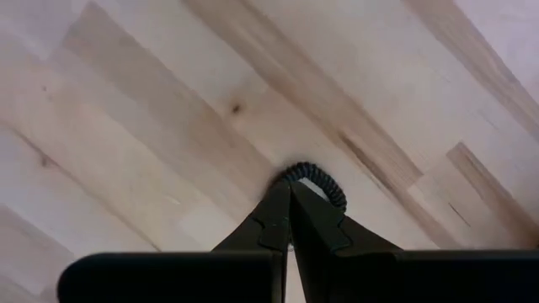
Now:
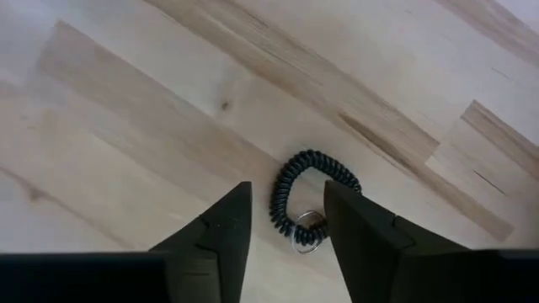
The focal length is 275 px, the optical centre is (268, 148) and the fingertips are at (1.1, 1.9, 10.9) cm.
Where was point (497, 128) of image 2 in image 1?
[475, 169]
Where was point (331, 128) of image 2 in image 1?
[329, 145]
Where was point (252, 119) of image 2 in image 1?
[259, 126]
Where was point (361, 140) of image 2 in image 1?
[355, 160]
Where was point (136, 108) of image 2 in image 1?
[150, 97]
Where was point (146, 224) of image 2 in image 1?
[148, 205]
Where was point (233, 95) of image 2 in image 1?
[246, 101]
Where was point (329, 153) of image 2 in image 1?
[324, 168]
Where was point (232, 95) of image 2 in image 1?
[244, 101]
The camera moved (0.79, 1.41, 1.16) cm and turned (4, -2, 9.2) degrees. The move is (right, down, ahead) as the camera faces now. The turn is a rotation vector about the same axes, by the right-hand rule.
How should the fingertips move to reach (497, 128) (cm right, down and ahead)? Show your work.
In image 1: (475, 169)
Lens distortion: small
With the camera's turn undone = (475, 169) rotated by (-4, 2, -9.2) degrees = (494, 154)
Disparity in y = 154 - 128 = 26 px
Pixels from centre = 154 - 148 = 6 px
Depth = (focal length * move down - pixels from centre * move ahead) / disparity = (275 * 1.41 - 6 * 1.16) / 26 = (387.75 - 6.96) / 26 = 380.79 / 26 = 14.6 cm
Right of the camera: about 12.3 cm
Down from the camera: about -1.1 cm
From the fingertips = (right, down, depth) - fingertips = (12.3, -1.1, 14.6) - (1.1, 1.9, 10.9) = (11.2, -3.0, 3.7) cm
Between the fingers? no
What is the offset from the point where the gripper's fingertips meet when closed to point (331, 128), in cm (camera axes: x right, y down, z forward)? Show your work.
In image 1: (329, 145)
Lens distortion: small
With the camera's turn undone = (329, 145) rotated by (-4, 2, -9.2) degrees = (339, 154)
Disparity in y = 154 - 128 = 26 px
Pixels from centre = 154 - 148 = 6 px
Depth = (focal length * move down - pixels from centre * move ahead) / disparity = (275 * 1.41 - 6 * 1.16) / 26 = (387.75 - 6.96) / 26 = 380.79 / 26 = 14.6 cm
Right of the camera = (x - centre x) * depth / focal length = (331 - 268) * 14.6 / 275 = 3.3 cm
Down from the camera = (y - centre y) * depth / focal length = (128 - 148) * 14.6 / 275 = -1.1 cm
From the fingertips = (right, down, depth) - fingertips = (3.3, -1.1, 14.6) - (1.1, 1.9, 10.9) = (2.2, -3.0, 3.7) cm
Between the fingers? no
